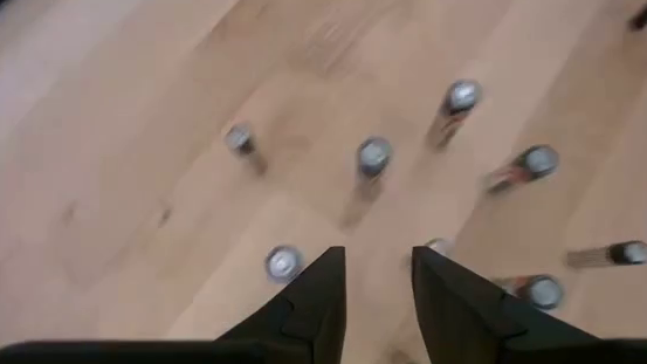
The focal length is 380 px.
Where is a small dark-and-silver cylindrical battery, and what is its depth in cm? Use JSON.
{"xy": [630, 253], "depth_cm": 16.3}
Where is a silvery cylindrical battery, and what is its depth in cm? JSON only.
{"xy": [463, 91], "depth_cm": 17.1}
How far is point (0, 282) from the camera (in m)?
0.191
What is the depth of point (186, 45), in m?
0.226
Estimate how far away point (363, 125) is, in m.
0.219
